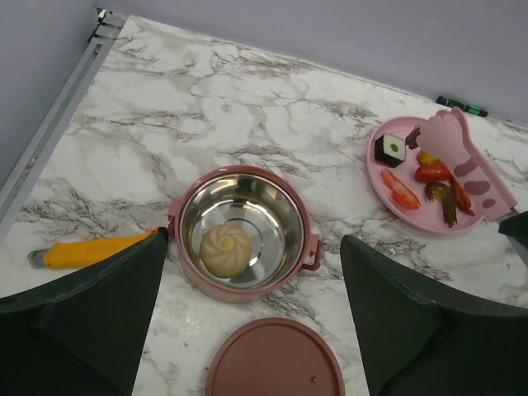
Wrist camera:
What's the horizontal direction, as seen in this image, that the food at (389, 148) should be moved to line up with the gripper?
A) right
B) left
B
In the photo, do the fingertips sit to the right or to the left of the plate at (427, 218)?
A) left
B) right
A
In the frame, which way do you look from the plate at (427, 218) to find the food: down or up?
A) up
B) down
A
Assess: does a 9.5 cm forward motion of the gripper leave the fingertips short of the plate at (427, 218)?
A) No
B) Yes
B
